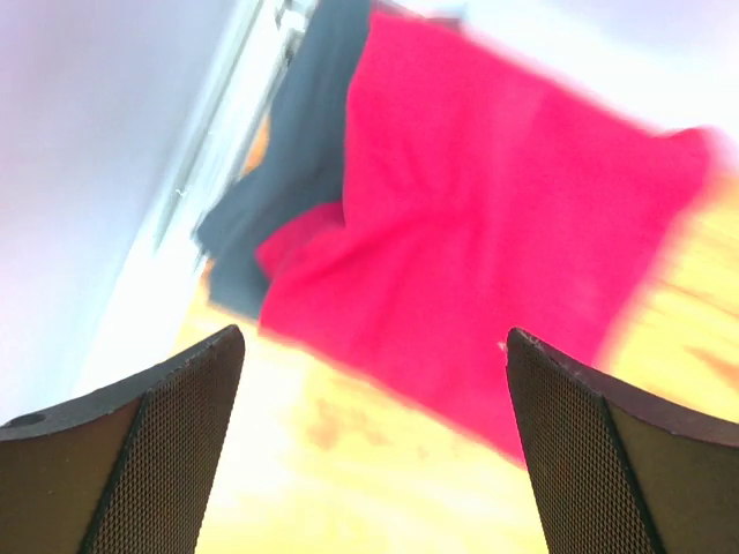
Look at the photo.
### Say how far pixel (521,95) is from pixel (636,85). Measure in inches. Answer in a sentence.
The distance separating pixel (521,95) and pixel (636,85) is roughly 5.2 inches.

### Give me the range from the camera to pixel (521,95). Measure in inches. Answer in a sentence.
The photo places pixel (521,95) at a depth of 9.2 inches.

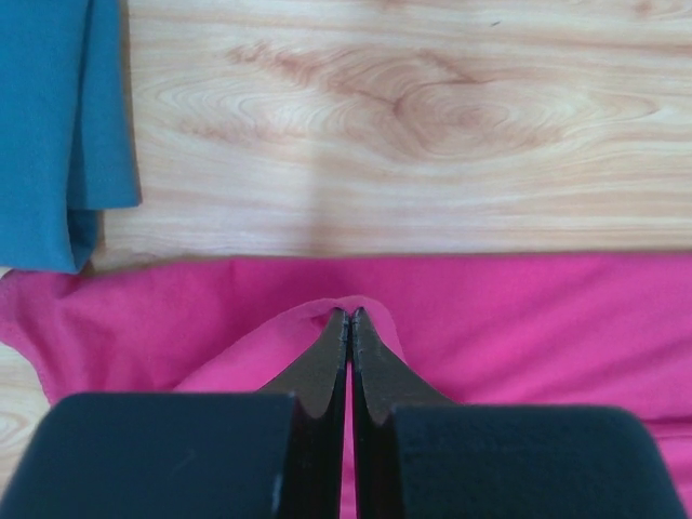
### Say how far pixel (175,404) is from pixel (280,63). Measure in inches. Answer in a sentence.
The distance separating pixel (175,404) and pixel (280,63) is roughly 8.4 inches.

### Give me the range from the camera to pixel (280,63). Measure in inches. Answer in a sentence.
The photo places pixel (280,63) at a depth of 8.4 inches.

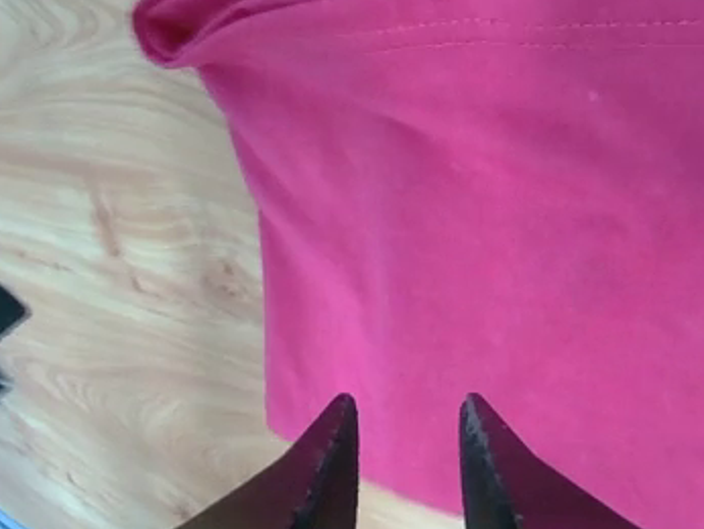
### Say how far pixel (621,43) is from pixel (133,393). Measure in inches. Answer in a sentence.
The distance separating pixel (621,43) and pixel (133,393) is roughly 13.5 inches.

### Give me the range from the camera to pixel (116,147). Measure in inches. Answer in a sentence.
The photo places pixel (116,147) at a depth of 15.0 inches.

